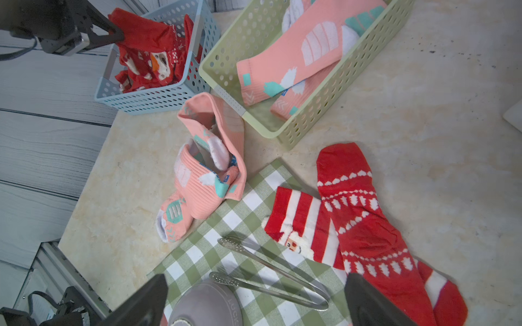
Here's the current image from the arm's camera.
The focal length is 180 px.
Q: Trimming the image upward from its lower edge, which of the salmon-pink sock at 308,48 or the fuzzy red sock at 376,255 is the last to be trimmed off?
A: the salmon-pink sock
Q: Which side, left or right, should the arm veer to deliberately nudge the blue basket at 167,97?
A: left
